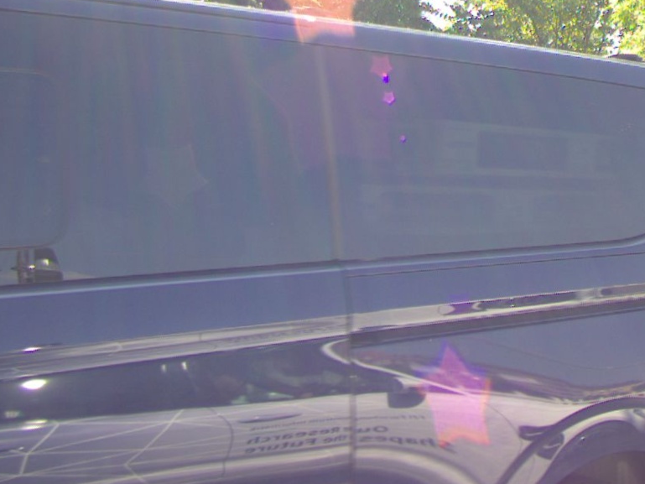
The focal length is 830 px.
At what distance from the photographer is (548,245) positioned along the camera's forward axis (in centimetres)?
222

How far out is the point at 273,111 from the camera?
1.98 metres

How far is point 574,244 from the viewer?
7.49ft

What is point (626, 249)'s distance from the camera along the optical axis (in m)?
2.27
